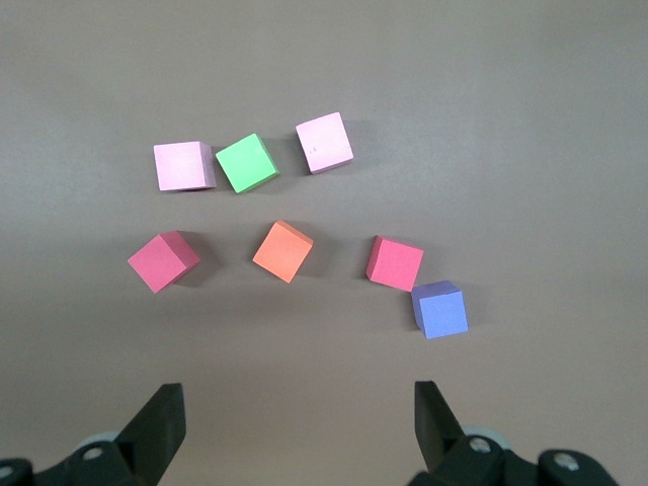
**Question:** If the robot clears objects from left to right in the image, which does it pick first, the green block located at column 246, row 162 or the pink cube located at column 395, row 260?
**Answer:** the green block

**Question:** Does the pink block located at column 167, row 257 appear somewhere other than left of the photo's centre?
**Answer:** no

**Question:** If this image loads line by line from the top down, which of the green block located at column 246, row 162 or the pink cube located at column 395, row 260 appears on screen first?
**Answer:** the green block

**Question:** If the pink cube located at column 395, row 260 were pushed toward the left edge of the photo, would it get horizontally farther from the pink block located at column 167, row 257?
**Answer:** no

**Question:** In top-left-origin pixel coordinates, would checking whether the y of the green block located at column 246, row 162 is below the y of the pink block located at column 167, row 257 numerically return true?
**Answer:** yes

